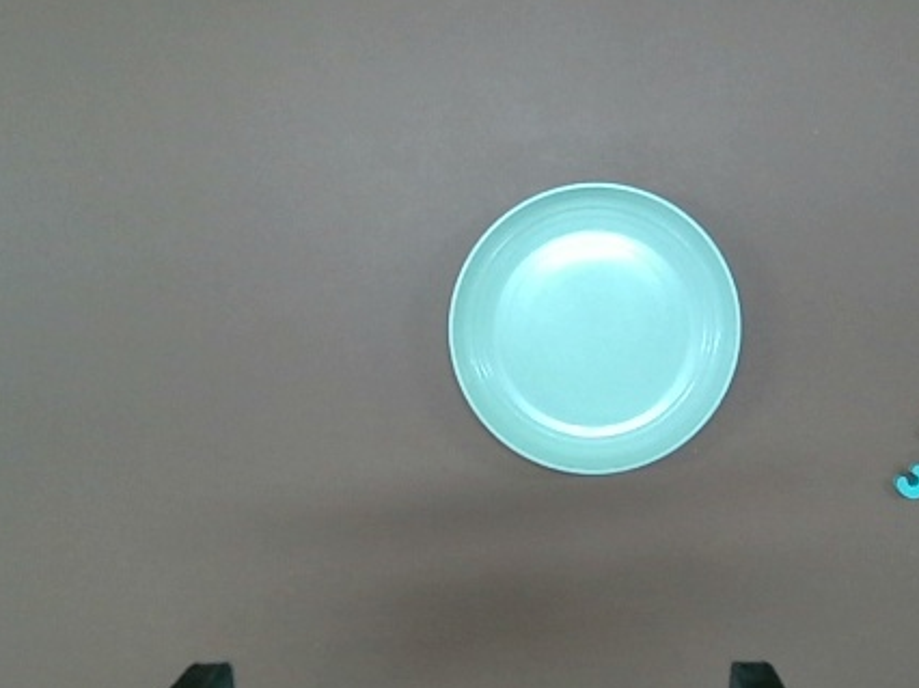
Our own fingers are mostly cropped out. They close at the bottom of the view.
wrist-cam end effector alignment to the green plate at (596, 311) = Right by 5.1 cm, up by 6.2 cm.
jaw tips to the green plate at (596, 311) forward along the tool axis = 42.7 cm.
